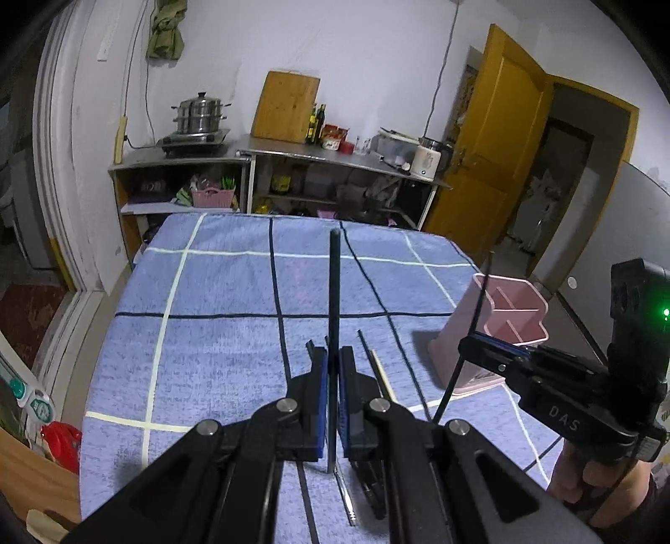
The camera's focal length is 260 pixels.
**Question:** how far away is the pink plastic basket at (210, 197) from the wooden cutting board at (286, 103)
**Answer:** 717 millimeters

